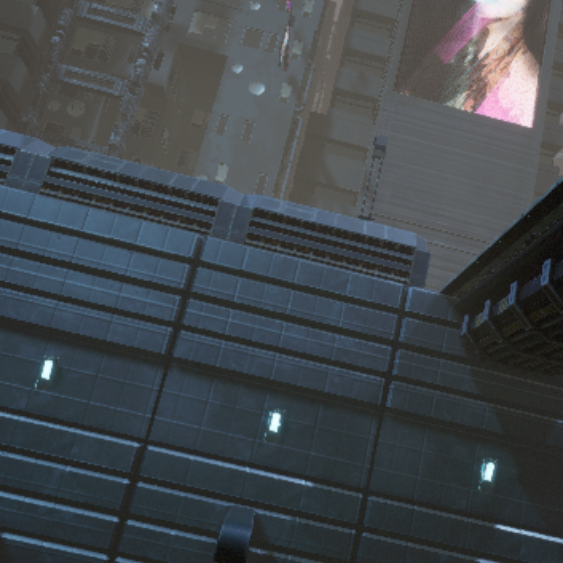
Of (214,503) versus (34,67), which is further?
(34,67)

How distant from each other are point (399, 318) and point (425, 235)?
1386 centimetres

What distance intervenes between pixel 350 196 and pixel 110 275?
20.3 metres

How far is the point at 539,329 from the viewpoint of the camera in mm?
10817

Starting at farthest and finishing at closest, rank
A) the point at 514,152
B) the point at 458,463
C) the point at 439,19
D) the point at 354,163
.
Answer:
the point at 439,19 > the point at 354,163 > the point at 514,152 > the point at 458,463

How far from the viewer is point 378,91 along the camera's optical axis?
33.9m

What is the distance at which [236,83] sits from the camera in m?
31.8

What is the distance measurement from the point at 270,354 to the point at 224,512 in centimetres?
429

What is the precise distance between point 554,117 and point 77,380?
33.9 metres

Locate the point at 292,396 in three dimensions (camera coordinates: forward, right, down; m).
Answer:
(13.66, 0.32, 3.19)

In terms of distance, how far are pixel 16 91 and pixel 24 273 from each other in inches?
706

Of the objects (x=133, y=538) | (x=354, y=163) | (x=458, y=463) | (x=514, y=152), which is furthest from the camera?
(x=354, y=163)

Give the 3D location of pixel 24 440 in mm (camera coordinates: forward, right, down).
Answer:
(12827, -6511, 4109)

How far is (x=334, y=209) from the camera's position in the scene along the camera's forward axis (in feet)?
102

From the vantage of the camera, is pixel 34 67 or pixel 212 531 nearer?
pixel 212 531

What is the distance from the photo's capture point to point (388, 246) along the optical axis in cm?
1565

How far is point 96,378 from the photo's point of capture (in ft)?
44.7

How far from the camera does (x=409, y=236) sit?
1610cm

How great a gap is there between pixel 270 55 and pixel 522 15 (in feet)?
81.9

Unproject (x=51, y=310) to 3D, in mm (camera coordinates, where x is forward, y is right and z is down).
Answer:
(13994, -6103, 864)

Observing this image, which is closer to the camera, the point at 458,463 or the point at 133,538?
the point at 133,538

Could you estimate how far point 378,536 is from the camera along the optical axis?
40.5 ft

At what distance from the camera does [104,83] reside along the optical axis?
31.4m
